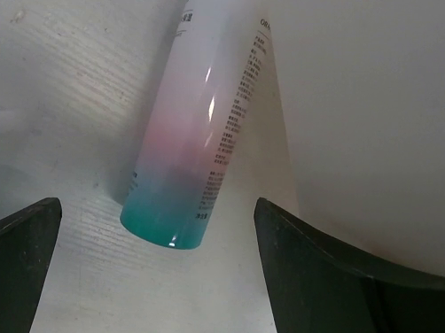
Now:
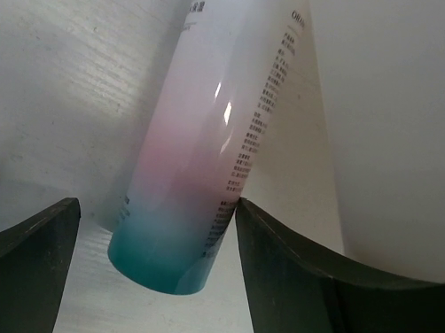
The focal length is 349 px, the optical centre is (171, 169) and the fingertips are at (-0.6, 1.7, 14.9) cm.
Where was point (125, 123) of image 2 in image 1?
[127, 109]
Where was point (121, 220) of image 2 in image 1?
[130, 191]
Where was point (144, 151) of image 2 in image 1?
[147, 135]
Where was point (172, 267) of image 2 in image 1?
[174, 226]
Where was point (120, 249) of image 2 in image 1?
[127, 211]
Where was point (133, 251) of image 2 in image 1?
[141, 214]
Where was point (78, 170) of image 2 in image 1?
[88, 146]
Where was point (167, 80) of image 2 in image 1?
[163, 74]
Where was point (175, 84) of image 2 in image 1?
[170, 78]
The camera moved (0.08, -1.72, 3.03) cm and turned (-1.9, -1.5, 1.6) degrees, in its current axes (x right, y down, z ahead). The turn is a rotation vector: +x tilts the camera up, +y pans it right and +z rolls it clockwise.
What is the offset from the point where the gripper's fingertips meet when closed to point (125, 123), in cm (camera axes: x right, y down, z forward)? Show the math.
Same point in image 1: (127, 109)
Lens distortion: small
With the camera's turn undone = (127, 109) rotated by (1.9, 1.5, -1.6) degrees = (134, 98)
Disparity in y = 98 - 123 = -25 px
Pixels from centre = 98 - 169 = -71 px
Depth = (focal length * move down - pixels from centre * move ahead) / disparity = (349 * (-1.72) - (-71) * 3.03) / (-25) = (-600.28 - (-215.13)) / (-25) = -385.15 / (-25) = 15.4 cm
Right of the camera = (x - centre x) * depth / focal length = (125 - 171) * 15.4 / 349 = -2.0 cm
Down from the camera = (y - centre y) * depth / focal length = (123 - 169) * 15.4 / 349 = -2.0 cm
From the fingertips = (right, down, depth) - fingertips = (-2.0, -2.0, 15.4) - (-0.6, 1.7, 14.9) = (-1.4, -3.7, 0.5) cm
Between the fingers? no
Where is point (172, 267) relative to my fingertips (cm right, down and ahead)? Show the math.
Same point in image 1: (174, 226)
Lens distortion: small
With the camera's turn undone = (174, 226) rotated by (1.9, 1.5, -1.6) degrees = (185, 214)
Disparity in y = 214 - 267 = -53 px
Pixels from centre = 214 - 169 = 45 px
Depth = (focal length * move down - pixels from centre * move ahead) / disparity = (349 * (-1.72) - 45 * 3.03) / (-53) = (-600.28 - 136.35) / (-53) = -736.63 / (-53) = 13.9 cm
Right of the camera = (x - centre x) * depth / focal length = (172 - 171) * 13.9 / 349 = 0.0 cm
Down from the camera = (y - centre y) * depth / focal length = (267 - 169) * 13.9 / 349 = 3.9 cm
From the fingertips = (right, down, depth) - fingertips = (0.0, 3.9, 13.9) - (-0.6, 1.7, 14.9) = (0.6, 2.2, -1.0) cm
Between the fingers? yes
